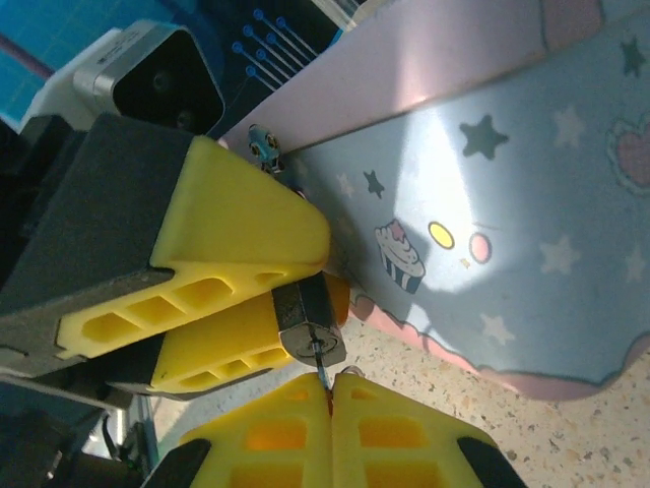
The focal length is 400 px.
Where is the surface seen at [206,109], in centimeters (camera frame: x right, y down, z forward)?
(-4.9, -5.6, 16.1)

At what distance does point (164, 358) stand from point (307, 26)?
773mm

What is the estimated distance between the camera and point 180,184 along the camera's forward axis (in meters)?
0.084

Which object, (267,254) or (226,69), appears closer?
(267,254)

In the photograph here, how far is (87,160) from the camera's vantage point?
0.301ft

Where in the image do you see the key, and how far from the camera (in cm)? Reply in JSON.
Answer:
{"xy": [323, 358], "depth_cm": 10.3}

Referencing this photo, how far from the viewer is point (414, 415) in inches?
2.77

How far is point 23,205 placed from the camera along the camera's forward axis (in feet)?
0.319

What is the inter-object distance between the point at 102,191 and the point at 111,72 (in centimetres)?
6.7

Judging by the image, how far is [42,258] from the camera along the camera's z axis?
0.078 meters

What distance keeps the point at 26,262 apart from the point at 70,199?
0.016 meters

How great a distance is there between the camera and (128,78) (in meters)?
0.130

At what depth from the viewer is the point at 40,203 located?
94 millimetres

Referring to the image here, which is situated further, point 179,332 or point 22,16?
point 22,16

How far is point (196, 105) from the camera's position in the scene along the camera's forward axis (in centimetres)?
15.6

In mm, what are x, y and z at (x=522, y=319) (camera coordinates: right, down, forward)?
(32, 12, 65)

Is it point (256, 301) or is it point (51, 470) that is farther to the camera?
point (51, 470)

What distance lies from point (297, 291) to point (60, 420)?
38.5 centimetres
